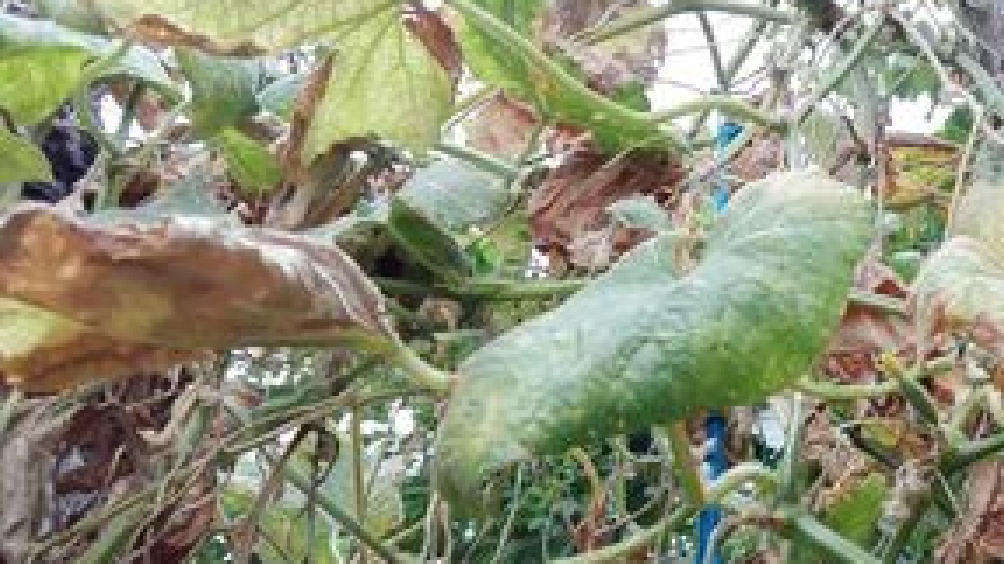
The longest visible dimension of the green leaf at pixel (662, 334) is 0.6 feet.
